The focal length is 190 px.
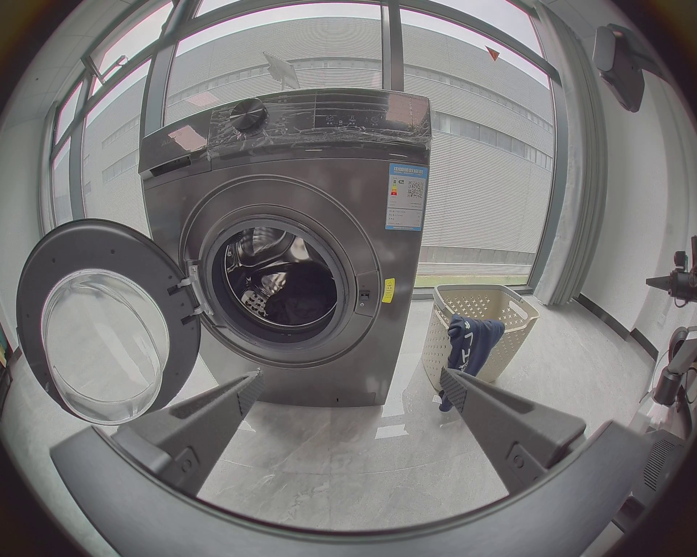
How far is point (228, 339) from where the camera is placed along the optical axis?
440mm

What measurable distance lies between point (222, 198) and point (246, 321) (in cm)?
31.0

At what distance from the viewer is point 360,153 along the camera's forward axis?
0.849ft

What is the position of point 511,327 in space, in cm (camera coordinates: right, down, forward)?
(67.2, 20.7, 61.1)

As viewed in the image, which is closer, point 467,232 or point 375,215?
point 375,215

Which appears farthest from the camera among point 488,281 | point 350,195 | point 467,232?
point 488,281

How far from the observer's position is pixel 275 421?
51.2cm

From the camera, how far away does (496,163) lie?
2.985ft

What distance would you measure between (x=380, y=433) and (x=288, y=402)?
12.74 inches

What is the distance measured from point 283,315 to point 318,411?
0.366 metres

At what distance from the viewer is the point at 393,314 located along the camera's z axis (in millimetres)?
394

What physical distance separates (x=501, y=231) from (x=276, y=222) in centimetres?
148.8

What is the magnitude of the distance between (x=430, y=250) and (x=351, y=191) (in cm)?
101.9

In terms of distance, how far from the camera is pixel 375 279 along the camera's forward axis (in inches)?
14.22

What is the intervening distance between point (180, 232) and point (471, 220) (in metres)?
1.414

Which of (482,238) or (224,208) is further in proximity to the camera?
(482,238)

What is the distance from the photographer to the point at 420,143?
0.805 feet

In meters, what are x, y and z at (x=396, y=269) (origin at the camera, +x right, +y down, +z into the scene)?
(0.090, -0.015, 0.348)

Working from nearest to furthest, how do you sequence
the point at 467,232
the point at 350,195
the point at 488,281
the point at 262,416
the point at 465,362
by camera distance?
the point at 350,195 < the point at 465,362 < the point at 262,416 < the point at 467,232 < the point at 488,281

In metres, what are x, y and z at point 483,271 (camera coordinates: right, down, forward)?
(1.026, -0.047, 1.250)

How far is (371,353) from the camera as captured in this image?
0.445m

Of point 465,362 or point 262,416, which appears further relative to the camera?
point 262,416

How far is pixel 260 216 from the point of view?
0.308m
